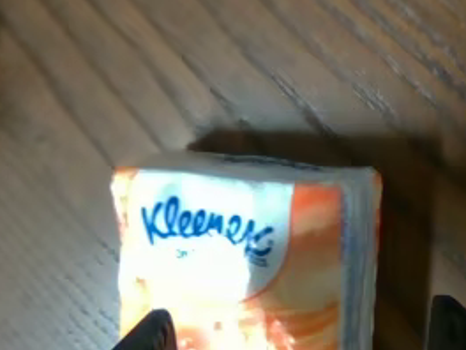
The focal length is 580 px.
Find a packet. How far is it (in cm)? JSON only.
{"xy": [249, 230], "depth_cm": 10.5}
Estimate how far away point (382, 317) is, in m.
0.131
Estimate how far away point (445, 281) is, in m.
0.125
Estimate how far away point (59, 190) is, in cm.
15.9
